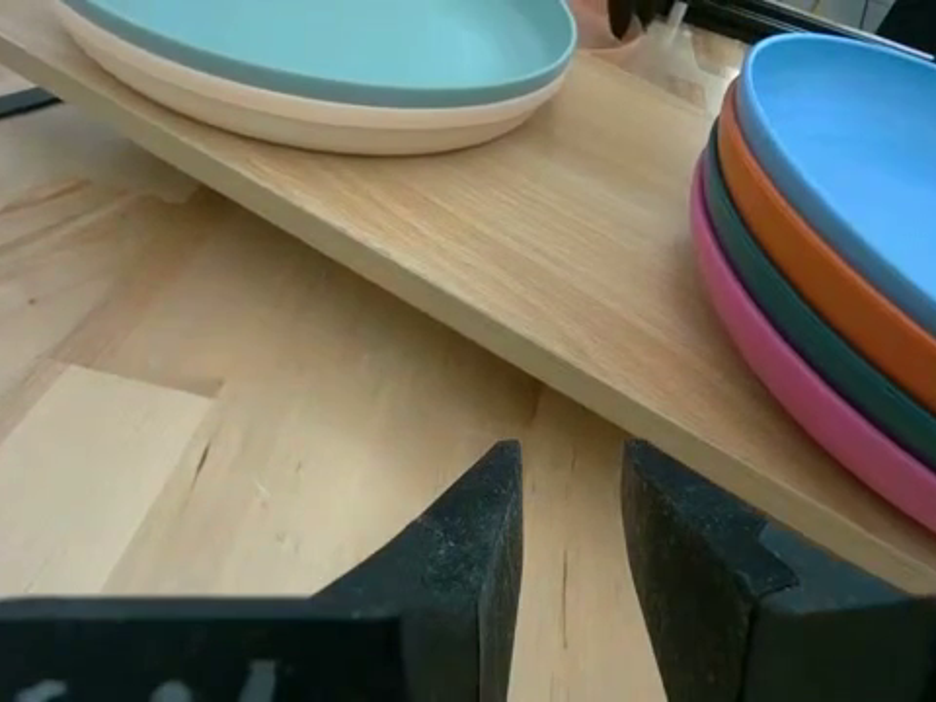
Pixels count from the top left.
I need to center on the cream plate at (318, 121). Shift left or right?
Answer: left
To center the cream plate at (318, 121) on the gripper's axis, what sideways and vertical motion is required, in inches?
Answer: left 2.7 / up 2.2
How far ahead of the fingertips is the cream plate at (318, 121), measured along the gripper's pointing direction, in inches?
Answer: 3.9
